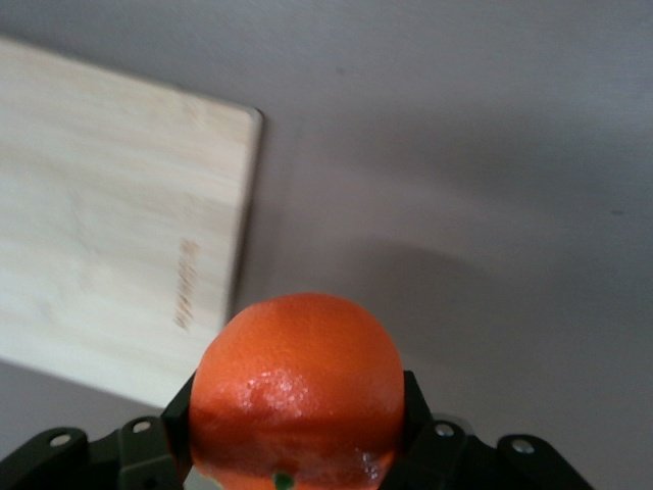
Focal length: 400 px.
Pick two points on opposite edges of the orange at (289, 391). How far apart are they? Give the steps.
Real size ≈ 6.7 cm
Opposite edges: (192, 391), (403, 391)
Apparent size = 403 − 192 = 211 px
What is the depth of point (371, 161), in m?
0.220
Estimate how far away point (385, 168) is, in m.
0.220
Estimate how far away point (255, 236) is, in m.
0.249
